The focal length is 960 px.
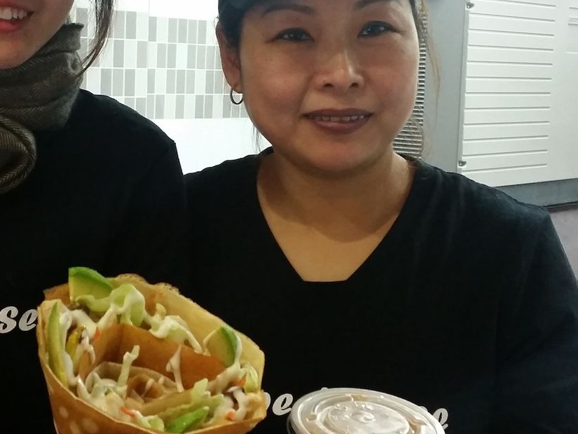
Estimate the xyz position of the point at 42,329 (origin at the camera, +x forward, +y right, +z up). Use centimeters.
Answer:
(85, -22, -10)

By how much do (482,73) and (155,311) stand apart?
2.94 meters

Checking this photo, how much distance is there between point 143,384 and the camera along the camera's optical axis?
2.82ft

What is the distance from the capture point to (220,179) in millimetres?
1281

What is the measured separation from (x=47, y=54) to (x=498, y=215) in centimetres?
59

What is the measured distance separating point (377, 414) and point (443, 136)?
2.84 metres

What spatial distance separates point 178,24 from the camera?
3.13 m

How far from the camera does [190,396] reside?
0.81m

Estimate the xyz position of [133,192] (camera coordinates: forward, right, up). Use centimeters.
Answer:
(114, -19, 3)

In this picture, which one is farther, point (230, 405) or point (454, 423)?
point (454, 423)

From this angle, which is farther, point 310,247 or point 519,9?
point 519,9

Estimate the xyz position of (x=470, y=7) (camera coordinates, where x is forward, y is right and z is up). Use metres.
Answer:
(3.55, 0.67, 0.78)

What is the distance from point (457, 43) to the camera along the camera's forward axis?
11.7ft

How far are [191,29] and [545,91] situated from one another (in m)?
1.63

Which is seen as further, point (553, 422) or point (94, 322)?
point (553, 422)

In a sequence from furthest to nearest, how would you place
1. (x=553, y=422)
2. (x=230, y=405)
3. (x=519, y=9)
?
1. (x=519, y=9)
2. (x=553, y=422)
3. (x=230, y=405)

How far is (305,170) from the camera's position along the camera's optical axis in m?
1.20

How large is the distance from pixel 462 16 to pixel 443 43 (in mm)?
123

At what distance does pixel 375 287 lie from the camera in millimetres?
1156

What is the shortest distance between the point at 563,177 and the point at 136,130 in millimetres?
3371

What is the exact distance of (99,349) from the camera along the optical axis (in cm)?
85

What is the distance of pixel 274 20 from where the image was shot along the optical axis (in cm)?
111

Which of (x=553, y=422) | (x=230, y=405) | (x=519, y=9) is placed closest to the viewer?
(x=230, y=405)
